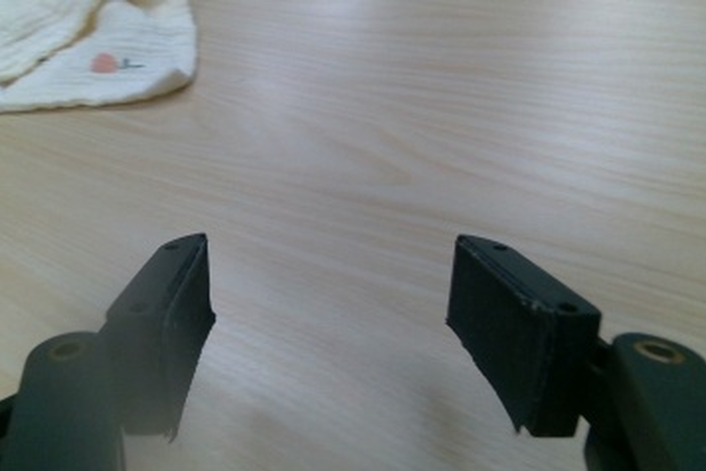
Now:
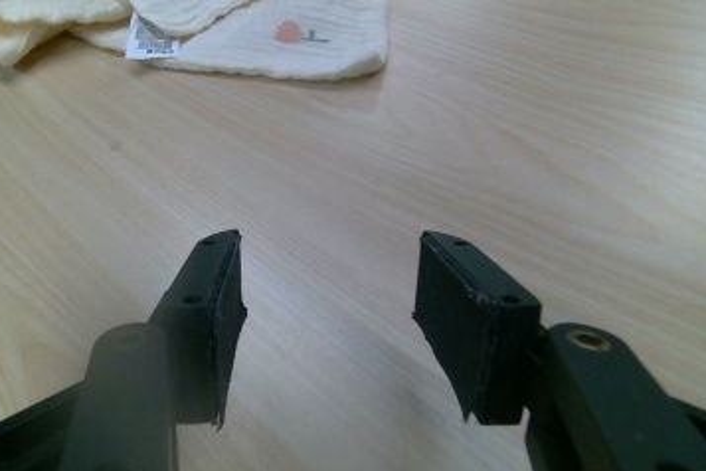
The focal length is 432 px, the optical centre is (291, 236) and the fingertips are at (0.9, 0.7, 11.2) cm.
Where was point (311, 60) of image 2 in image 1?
[124, 85]
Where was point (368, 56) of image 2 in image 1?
[169, 72]
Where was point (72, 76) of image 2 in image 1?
out of view
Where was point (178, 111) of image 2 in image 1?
out of view
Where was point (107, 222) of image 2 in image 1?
out of view
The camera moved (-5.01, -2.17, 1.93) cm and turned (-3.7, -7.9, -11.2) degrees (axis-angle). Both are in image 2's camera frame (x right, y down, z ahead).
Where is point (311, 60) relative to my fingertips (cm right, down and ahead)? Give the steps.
Same point in image 1: (124, 85)
Lens distortion: small
Corrected for the turn = (124, 85) rotated by (3.7, 7.9, 11.2) degrees = (220, 36)
Disparity in x = 220 − 311 = -91 px
Pixels from centre = 220 − 291 = -71 px
Depth = (focal length × move right − pixels from centre × move ahead) ÷ disparity = (432 × (-5.01) − (-71) × 1.93) ÷ (-91) = (-2164.32 − (-137.03)) ÷ (-91) = -2027.29 ÷ (-91) = 22.3 cm
Right of the camera = (x − centre x) × depth ÷ focal length = (311 − 291) × 22.3 ÷ 432 = 1.0 cm
Down from the camera = (y − centre y) × depth ÷ focal length = (60 − 236) × 22.3 ÷ 432 = -9.1 cm
From the fingertips = (right, down, depth) − fingertips = (1.0, -9.1, 22.3) − (0.9, 0.7, 11.2) = (0.1, -9.8, 11.1) cm
Between the fingers? no
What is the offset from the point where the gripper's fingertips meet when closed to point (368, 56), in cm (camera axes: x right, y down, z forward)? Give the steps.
Same point in image 1: (169, 72)
Lens distortion: small
Corrected for the turn = (169, 72) rotated by (3.7, 7.9, 11.2) degrees = (265, 29)
Disparity in x = 265 − 368 = -103 px
Pixels from centre = 265 − 291 = -26 px
Depth = (focal length × move right − pixels from centre × move ahead) ÷ disparity = (432 × (-5.01) − (-26) × 1.93) ÷ (-103) = (-2164.32 − (-50.18)) ÷ (-103) = -2114.14 ÷ (-103) = 20.5 cm
Right of the camera = (x − centre x) × depth ÷ focal length = (368 − 291) × 20.5 ÷ 432 = 3.7 cm
Down from the camera = (y − centre y) × depth ÷ focal length = (56 − 236) × 20.5 ÷ 432 = -8.5 cm
From the fingertips = (right, down, depth) − fingertips = (3.7, -8.5, 20.5) − (0.9, 0.7, 11.2) = (2.8, -9.2, 9.3) cm
Between the fingers? no
